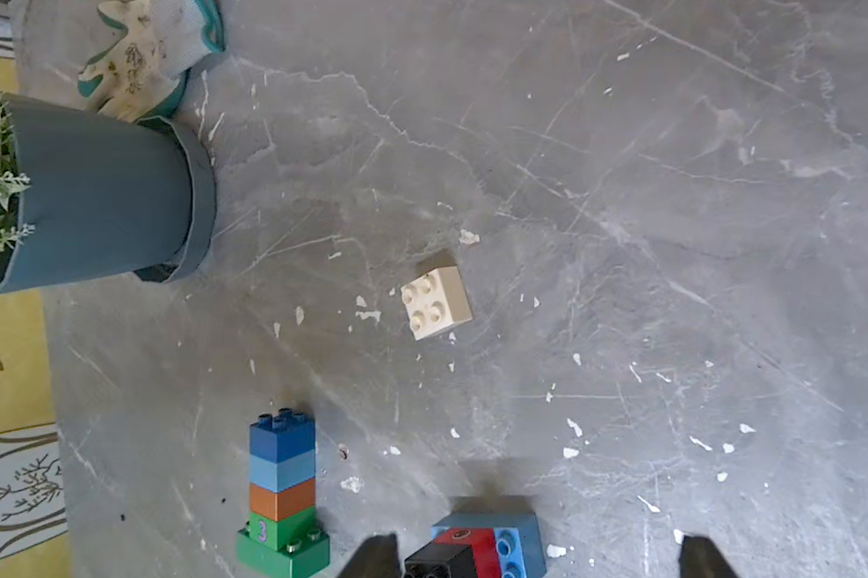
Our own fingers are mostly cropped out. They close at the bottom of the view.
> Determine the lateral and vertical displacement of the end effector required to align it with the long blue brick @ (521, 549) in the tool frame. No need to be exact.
Left: 4 millimeters, then down: 200 millimeters.
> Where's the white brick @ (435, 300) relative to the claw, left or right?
Left.
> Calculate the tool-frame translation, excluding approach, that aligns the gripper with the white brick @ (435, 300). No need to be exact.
Left: 55 millimeters, then down: 104 millimeters.
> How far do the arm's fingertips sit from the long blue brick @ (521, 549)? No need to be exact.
Approximately 252 millimeters.
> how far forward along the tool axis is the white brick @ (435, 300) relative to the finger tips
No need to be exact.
Approximately 235 millimeters.
